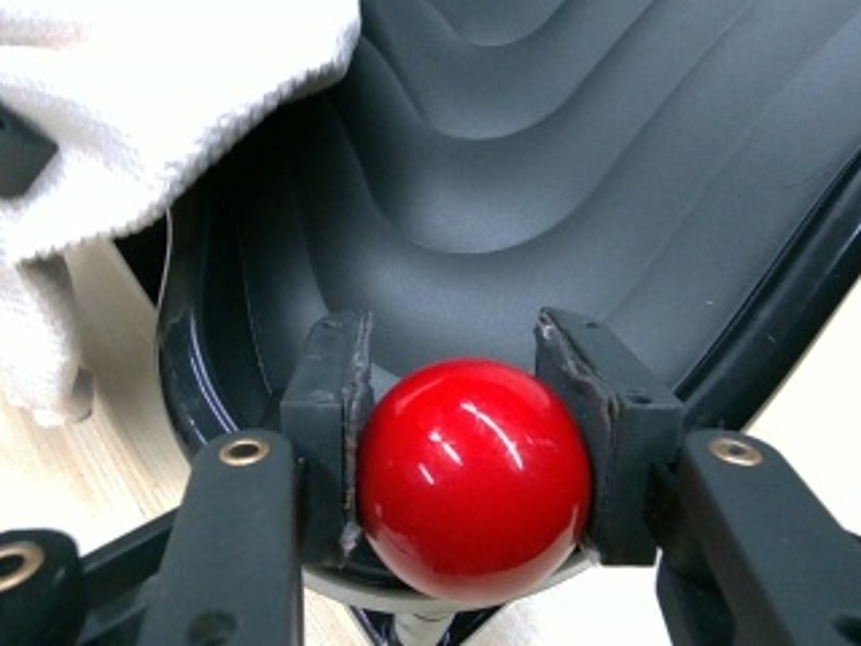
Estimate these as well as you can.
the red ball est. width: 3 cm
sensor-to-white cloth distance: 13 cm
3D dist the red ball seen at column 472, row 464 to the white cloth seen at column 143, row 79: 12 cm
